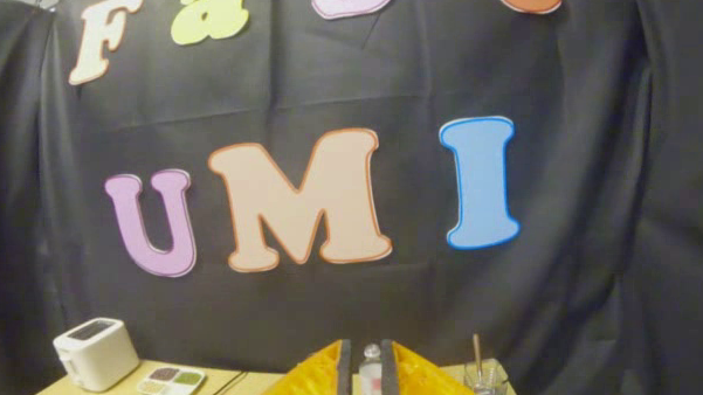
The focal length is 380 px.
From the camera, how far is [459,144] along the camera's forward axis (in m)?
0.755

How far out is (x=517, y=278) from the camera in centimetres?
77.4

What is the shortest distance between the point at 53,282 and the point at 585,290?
1495 millimetres

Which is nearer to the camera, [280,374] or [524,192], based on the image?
[524,192]

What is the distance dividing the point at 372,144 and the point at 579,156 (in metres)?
0.468

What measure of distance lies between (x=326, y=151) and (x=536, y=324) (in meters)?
0.691

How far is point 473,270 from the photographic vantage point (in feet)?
2.620

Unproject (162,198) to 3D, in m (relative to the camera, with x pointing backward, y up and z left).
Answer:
(-0.823, -0.004, 0.457)

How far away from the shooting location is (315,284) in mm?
815

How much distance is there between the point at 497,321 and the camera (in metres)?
0.786

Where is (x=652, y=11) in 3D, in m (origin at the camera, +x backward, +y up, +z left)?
(-0.593, 0.531, -0.756)

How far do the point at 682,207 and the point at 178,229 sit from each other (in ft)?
3.817

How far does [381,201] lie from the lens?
2.572ft

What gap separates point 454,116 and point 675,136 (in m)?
0.538

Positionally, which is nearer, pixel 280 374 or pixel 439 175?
pixel 439 175

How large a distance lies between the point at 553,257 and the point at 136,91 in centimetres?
111.1

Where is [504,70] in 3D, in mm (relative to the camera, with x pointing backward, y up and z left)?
(-732, 316, -336)

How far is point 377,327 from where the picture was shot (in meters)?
0.820

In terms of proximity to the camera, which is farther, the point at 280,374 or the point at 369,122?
the point at 280,374

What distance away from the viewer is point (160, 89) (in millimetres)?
800

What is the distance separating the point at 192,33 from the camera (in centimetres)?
78.6
